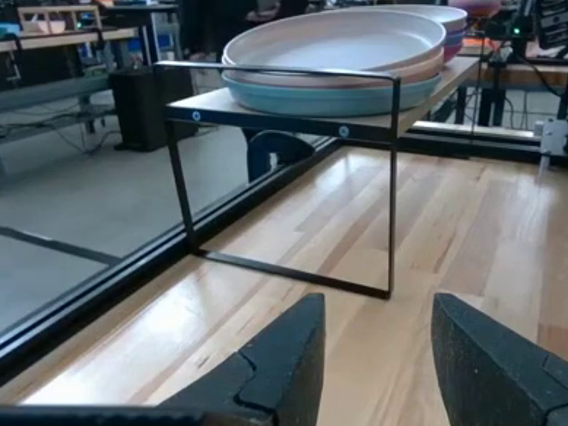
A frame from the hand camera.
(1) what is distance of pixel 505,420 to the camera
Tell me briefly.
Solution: The camera is separated from pixel 505,420 by 6.5 centimeters.
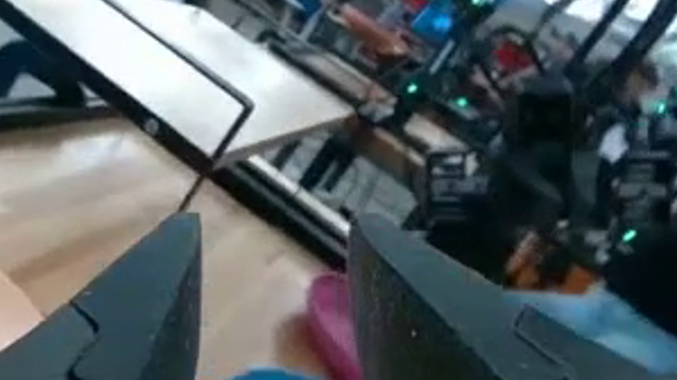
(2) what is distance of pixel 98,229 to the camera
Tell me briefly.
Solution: The camera is separated from pixel 98,229 by 54.4 centimeters.
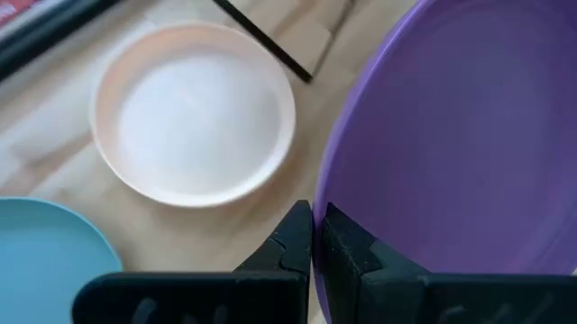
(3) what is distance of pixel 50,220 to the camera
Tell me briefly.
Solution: The camera is separated from pixel 50,220 by 24.6 centimeters.
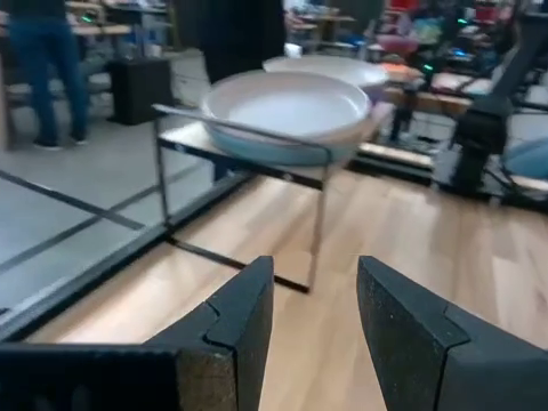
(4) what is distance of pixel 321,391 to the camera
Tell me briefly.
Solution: The camera is separated from pixel 321,391 by 31.5 centimeters.
